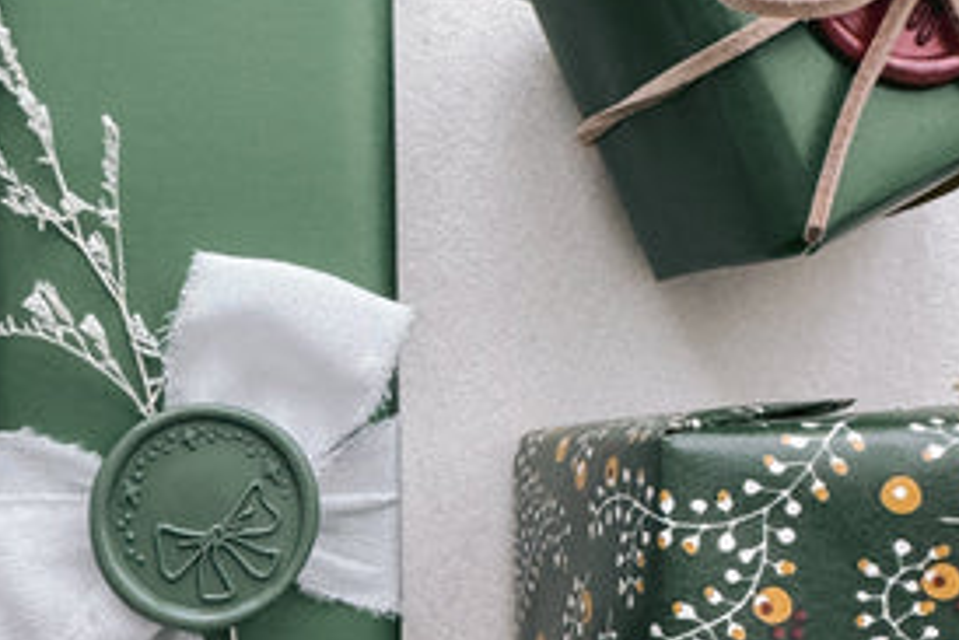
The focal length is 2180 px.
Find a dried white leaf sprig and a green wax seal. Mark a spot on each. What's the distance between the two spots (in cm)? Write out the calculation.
Dried white leaf sprig: at (78, 229), depth ≈ 26.8 cm
Green wax seal: at (204, 515), depth ≈ 26.4 cm
Difference across the image ≈ 3.9 cm
Depth difference = 26.8 - 26.4 = 0.4 cm
Total distance = √(difference across the image² + depth difference²) = √(3.9² + 0.4²) = 3.9 cm
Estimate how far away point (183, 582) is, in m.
0.26
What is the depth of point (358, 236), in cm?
26.9
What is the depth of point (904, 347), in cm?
29.5
